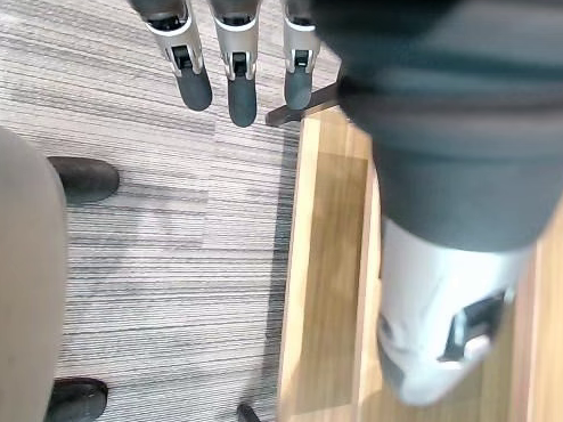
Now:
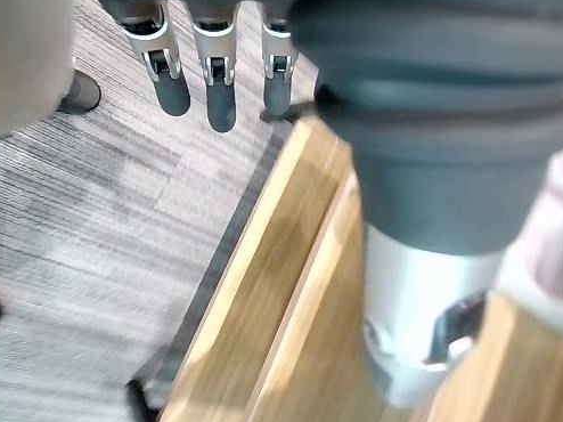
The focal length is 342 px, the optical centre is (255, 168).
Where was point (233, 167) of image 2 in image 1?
[258, 181]
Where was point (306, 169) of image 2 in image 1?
[328, 159]
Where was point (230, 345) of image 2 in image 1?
[317, 349]
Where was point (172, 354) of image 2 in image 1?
[266, 371]
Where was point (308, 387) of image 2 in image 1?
hidden
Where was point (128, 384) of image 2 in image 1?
[237, 410]
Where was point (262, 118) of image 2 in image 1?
[272, 123]
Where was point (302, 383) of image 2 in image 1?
hidden
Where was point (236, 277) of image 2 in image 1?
[300, 287]
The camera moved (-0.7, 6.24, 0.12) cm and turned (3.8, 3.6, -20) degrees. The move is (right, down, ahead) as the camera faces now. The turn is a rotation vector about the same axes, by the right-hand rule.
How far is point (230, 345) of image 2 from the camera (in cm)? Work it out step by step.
In image 1: (317, 349)
Lens distortion: small
Corrected for the turn = (317, 349) rotated by (-3.8, -3.6, 20) degrees = (226, 385)
Parallax in y = 385 − 345 = 40 px
Pixels from centre = 385 − 168 = 217 px
Depth = (focal length × move down − pixels from centre × move ahead) ÷ parallax = (342 × 6.24 − 217 × 0.12) ÷ 40 = (2134.08 − 26.04) ÷ 40 = 2108.04 ÷ 40 = 52.7 cm
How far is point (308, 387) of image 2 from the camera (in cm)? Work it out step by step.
In image 1: hidden, so can't triangulate
Depth by eye ≈ 37.8 cm
